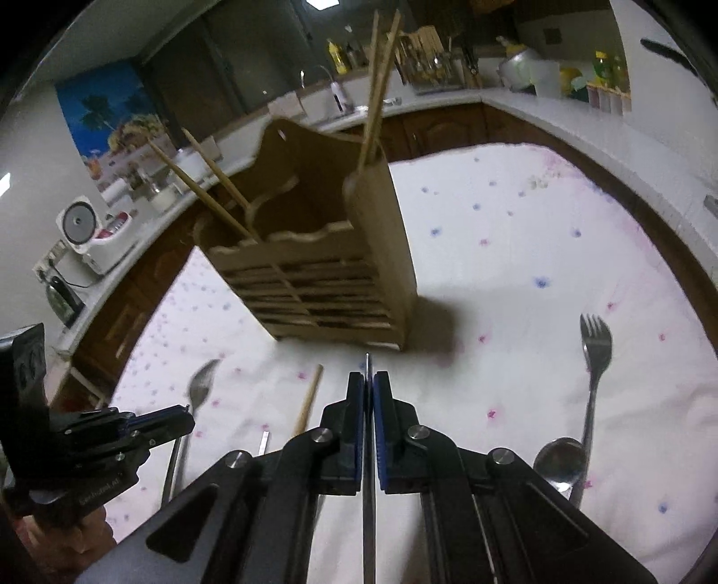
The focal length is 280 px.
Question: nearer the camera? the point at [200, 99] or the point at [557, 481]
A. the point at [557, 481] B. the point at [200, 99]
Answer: A. the point at [557, 481]

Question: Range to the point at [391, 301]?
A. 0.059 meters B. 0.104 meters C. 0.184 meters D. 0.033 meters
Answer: C. 0.184 meters

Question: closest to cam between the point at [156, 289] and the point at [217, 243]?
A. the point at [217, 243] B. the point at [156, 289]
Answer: A. the point at [217, 243]

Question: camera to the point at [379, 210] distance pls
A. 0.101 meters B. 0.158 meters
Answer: B. 0.158 meters

